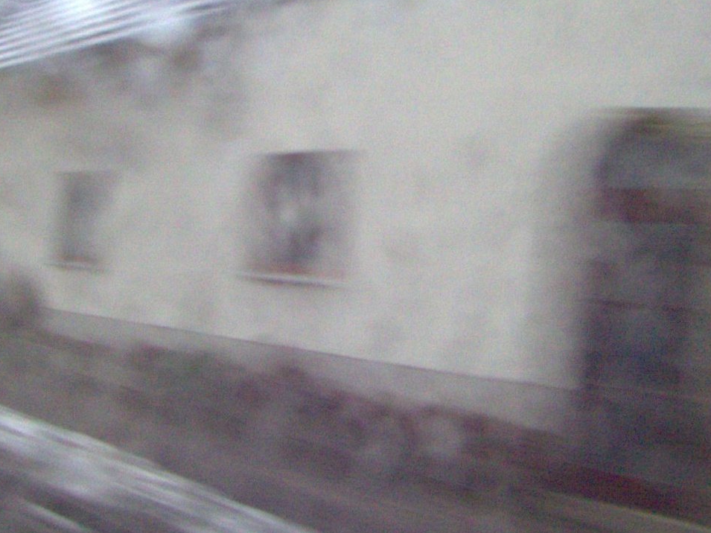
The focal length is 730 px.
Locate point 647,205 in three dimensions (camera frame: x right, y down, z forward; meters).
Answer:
(1.94, -0.39, 5.06)

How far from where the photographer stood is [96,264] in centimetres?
833

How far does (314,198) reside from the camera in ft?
21.4

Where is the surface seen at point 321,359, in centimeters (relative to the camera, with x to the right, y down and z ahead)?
(-29, 77, 624)

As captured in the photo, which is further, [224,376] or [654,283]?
[224,376]

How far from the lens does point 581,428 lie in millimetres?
5196

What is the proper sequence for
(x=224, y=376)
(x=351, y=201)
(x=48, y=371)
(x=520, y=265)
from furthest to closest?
(x=48, y=371) → (x=224, y=376) → (x=351, y=201) → (x=520, y=265)

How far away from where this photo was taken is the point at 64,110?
8956 mm

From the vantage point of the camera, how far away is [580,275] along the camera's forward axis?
5236 mm

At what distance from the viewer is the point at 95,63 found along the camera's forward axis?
8.18 metres

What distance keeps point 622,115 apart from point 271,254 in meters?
3.24

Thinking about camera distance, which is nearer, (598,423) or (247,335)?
(598,423)

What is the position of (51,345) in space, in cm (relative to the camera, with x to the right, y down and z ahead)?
(-356, 89, 836)

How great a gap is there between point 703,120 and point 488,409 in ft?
7.61

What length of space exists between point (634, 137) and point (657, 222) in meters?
0.57

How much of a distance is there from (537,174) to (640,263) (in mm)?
899

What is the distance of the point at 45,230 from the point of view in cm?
904

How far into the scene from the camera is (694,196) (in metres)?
4.94

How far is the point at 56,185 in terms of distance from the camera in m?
8.93

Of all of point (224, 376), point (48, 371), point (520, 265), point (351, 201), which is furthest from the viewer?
point (48, 371)

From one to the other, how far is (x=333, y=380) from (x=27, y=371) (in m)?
3.66

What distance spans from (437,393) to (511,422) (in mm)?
597

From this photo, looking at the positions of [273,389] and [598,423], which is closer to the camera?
[598,423]
